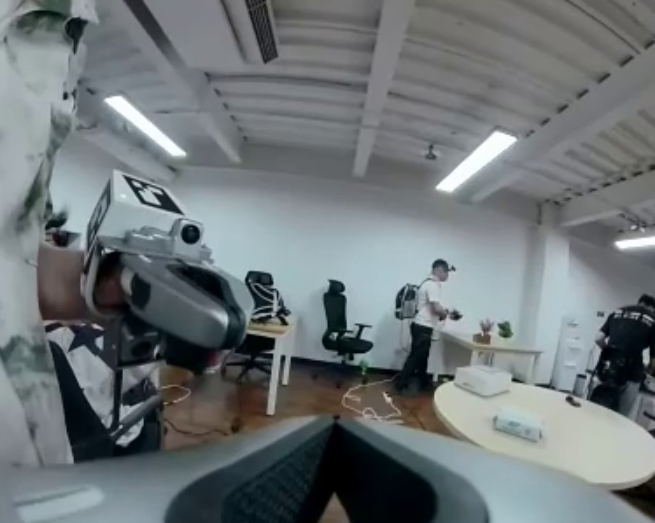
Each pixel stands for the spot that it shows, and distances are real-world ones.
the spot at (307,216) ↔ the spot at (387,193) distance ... 1.07 m
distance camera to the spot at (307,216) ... 3.33 m
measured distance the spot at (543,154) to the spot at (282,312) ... 2.61 m
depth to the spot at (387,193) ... 3.31 m
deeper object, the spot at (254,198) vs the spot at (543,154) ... The spot at (254,198)
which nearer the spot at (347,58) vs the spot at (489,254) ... The spot at (347,58)
